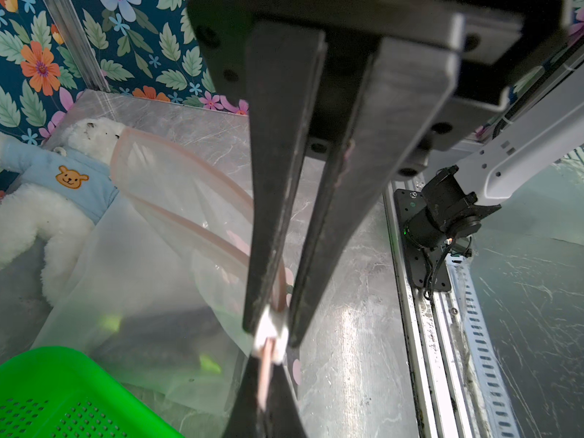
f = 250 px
Query: Which sits in front relative to the camera, the white teddy bear at (x=44, y=204) or pixel (x=66, y=368)?
Result: Of the white teddy bear at (x=44, y=204) and pixel (x=66, y=368), the lower depth value goes to pixel (x=66, y=368).
Query: Measured from the camera, is pixel (x=488, y=311) farther than pixel (x=118, y=333)? (yes/no)
Result: Yes.
Query: How far from the camera would you say pixel (x=0, y=99) is?
Result: Judging by eye, pixel (x=0, y=99) is 381 mm from the camera.
Query: closest to cam between pixel (x=559, y=95) and pixel (x=119, y=125)?
Result: Between pixel (x=119, y=125) and pixel (x=559, y=95), the nearer to the camera turns out to be pixel (x=559, y=95).
